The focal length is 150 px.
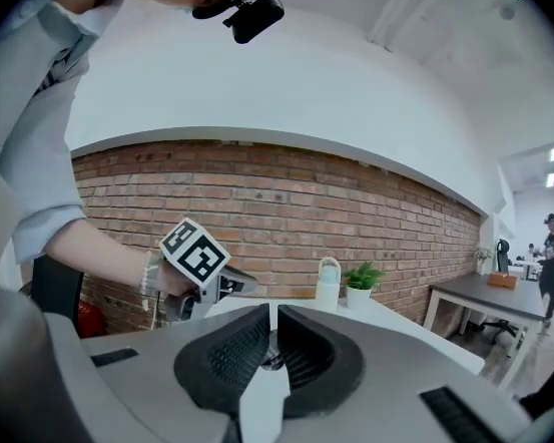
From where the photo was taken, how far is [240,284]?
262 millimetres

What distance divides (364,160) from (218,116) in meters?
0.710

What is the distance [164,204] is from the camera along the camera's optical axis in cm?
60.6

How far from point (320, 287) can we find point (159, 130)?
927 millimetres

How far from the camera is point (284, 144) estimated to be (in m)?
0.646

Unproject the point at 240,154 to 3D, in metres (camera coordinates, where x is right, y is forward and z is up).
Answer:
(-0.167, 0.664, 0.312)

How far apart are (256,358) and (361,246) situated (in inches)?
30.44

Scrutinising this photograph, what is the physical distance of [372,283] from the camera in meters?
0.534

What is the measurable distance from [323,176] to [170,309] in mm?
747

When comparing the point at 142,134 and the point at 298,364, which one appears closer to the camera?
the point at 298,364

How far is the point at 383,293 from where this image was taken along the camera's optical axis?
2.348ft

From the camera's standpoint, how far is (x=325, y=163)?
28.19 inches

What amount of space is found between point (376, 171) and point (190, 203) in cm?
98.4

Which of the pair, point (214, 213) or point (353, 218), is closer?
point (214, 213)

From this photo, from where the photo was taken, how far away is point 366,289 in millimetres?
534

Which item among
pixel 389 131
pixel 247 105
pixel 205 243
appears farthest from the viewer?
pixel 389 131

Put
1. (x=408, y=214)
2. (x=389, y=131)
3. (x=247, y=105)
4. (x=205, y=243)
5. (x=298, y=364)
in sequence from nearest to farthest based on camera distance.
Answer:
1. (x=298, y=364)
2. (x=205, y=243)
3. (x=247, y=105)
4. (x=389, y=131)
5. (x=408, y=214)

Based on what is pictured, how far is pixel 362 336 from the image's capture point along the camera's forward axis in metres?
0.056

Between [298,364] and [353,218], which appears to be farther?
[353,218]

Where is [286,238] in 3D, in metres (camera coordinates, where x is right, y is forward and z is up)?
(0.040, 0.665, -0.073)

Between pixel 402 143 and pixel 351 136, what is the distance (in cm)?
35.5

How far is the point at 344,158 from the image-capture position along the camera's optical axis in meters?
0.734

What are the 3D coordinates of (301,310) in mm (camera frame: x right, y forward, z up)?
(17, 93, -60)
